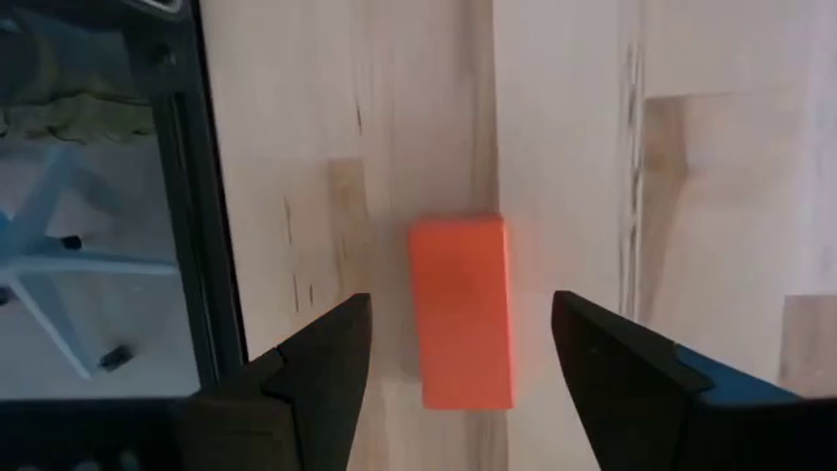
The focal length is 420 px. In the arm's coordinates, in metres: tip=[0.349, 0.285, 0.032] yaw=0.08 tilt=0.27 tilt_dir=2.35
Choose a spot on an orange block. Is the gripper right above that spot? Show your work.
Orange block: pixel (458, 312)
Spot straight below the gripper: (473, 289)
Gap right in the image ≈ -0.004 m
Gap up in the image ≈ -0.008 m
Image right, in the arm's axes = (cos(yaw), sin(yaw)) = (cos(0.08), sin(0.08)) = (0.997, 0.080)
Image up, in the arm's axes = (-sin(yaw), cos(yaw)) = (-0.080, 0.997)
Move = gap right × image right + gap up × image up = -0.004 × (0.997, 0.080) + (-0.008) × (-0.080, 0.997) = (-0.003, -0.008) m
Goal = tip + move = (0.349, 0.285) + (-0.003, -0.008) = (0.346, 0.277) m
Distance to move = √((-0.003)² + (-0.008)²) = 0.009 m
Lined up (within 0.02 m)? 0.009 < 0.02, so yes
